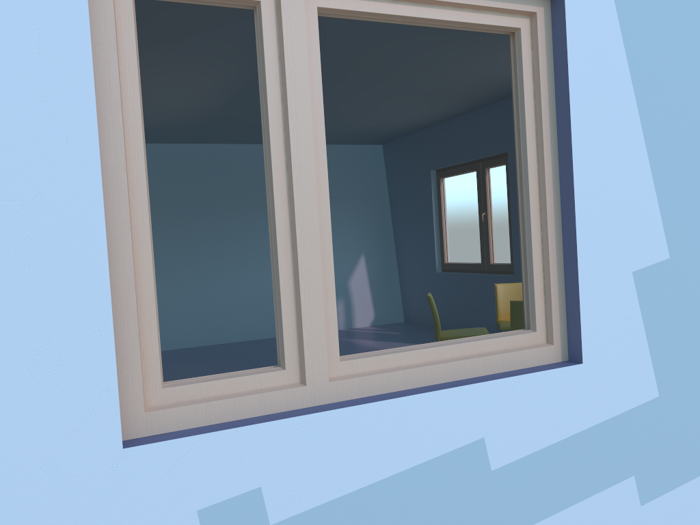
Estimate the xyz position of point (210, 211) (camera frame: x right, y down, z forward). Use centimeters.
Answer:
(-173, -63, 752)

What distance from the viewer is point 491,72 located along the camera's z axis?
5061mm

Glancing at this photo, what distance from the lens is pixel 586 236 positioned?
2069 millimetres

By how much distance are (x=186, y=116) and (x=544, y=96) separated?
4609 millimetres

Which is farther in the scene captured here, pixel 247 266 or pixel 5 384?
pixel 247 266

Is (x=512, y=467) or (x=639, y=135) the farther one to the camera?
(x=639, y=135)

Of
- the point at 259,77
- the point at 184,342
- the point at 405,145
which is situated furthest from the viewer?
the point at 405,145

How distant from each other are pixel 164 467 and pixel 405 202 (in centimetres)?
684

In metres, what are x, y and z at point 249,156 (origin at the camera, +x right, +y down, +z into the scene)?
(-1.29, -1.36, 7.81)

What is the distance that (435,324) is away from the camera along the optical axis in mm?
4814

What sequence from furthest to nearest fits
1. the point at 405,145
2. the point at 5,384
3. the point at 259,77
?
the point at 405,145 → the point at 259,77 → the point at 5,384

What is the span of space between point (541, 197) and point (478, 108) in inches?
184

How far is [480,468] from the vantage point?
6.22ft

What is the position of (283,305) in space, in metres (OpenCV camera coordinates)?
(-0.19, 0.12, 1.73)

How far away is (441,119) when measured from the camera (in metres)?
6.97

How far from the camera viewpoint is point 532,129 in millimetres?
2087

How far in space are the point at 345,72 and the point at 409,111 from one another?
1.77 metres

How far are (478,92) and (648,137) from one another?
12.3 feet

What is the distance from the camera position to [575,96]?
6.71ft

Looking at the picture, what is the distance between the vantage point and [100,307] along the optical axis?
1.45 m

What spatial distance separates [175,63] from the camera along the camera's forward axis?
168 inches

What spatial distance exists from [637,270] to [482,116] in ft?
15.1
